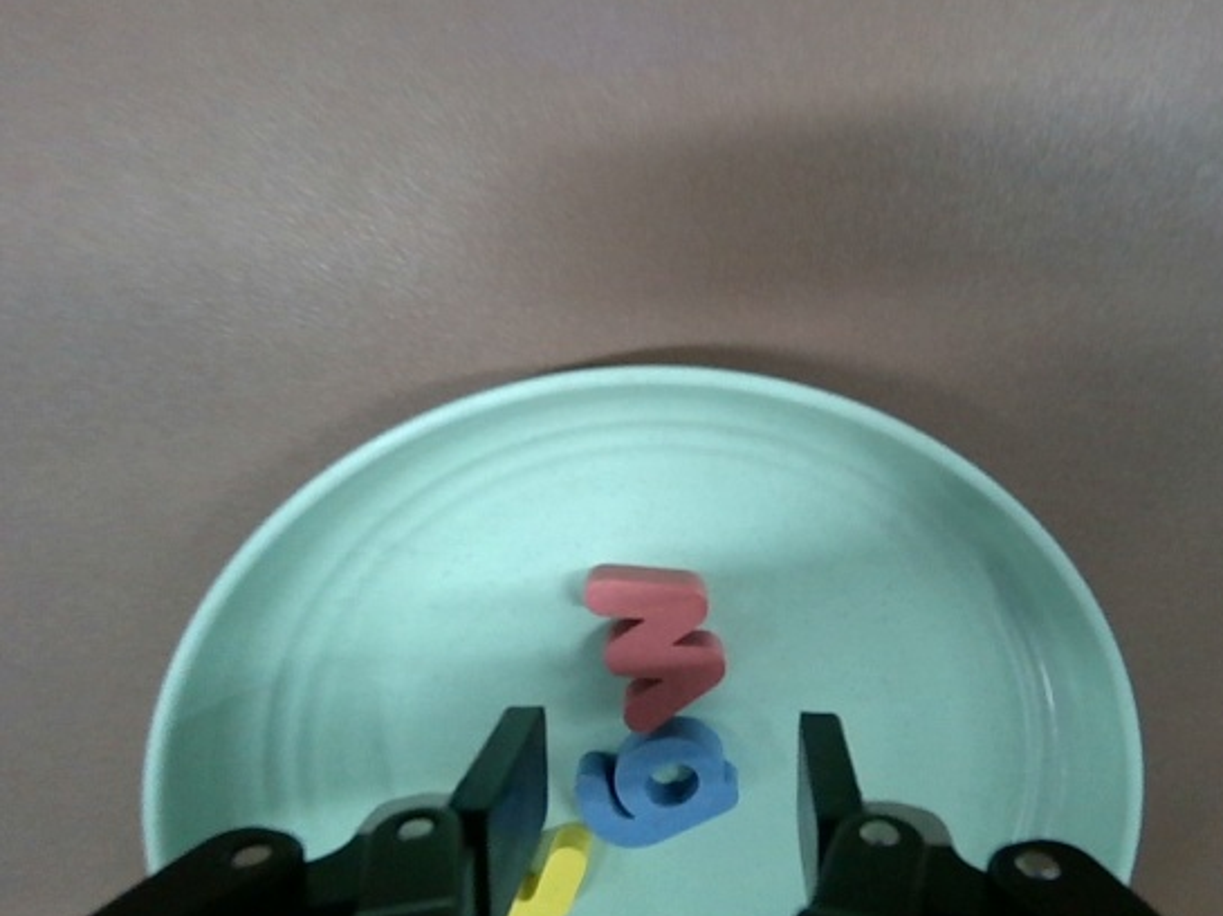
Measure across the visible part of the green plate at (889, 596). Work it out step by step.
Real size: about 18.1 cm
Edge pixels: (169, 674), (1125, 674)
Size in pixels = 1125 - 169 = 956 px
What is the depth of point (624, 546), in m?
0.18
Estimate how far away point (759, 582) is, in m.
0.19
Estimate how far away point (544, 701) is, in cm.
19.0
